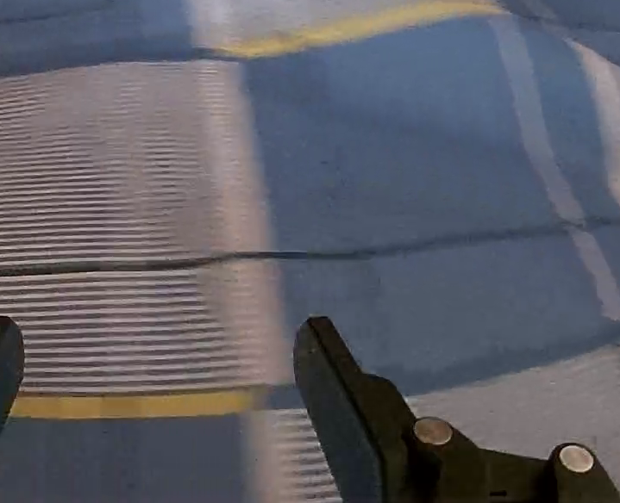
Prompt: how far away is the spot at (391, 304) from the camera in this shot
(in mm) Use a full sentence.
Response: The camera sees the spot at (391, 304) at a depth of 169 mm.

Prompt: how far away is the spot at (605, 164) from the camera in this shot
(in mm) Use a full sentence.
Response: The camera sees the spot at (605, 164) at a depth of 212 mm.

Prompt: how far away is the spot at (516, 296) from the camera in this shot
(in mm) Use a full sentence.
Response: The camera sees the spot at (516, 296) at a depth of 177 mm.

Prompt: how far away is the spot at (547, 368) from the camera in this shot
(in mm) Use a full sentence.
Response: The camera sees the spot at (547, 368) at a depth of 163 mm.

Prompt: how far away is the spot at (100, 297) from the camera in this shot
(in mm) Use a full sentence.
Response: The camera sees the spot at (100, 297) at a depth of 157 mm.

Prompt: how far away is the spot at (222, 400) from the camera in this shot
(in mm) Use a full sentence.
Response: The camera sees the spot at (222, 400) at a depth of 145 mm.

